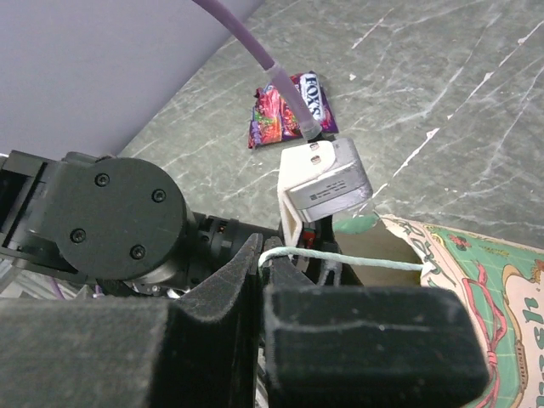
Question: What distance separates the spot at pixel (405, 119) from the spot at pixel (496, 98) (m)? Digits only.
Answer: 0.127

Question: What's the depth of the spot at pixel (405, 119) in this frame (m)? Digits only.
Answer: 0.521

Question: How far does the camera sit from the spot at pixel (496, 98) (m)? Digits only.
Answer: 0.479

Question: Tell me the distance between the camera and the spot at pixel (104, 230). Measure in m. Digits only.
Answer: 0.147

Question: Is it the spot at pixel (20, 141) or the spot at pixel (411, 176) that's closer to the camera?
Answer: spot at pixel (411, 176)

Question: Depth to the spot at pixel (256, 126), please. Measure in m. Digits only.
Answer: 0.594

Question: depth of the spot at pixel (482, 31)
Measure in m. Digits only.
Answer: 0.523

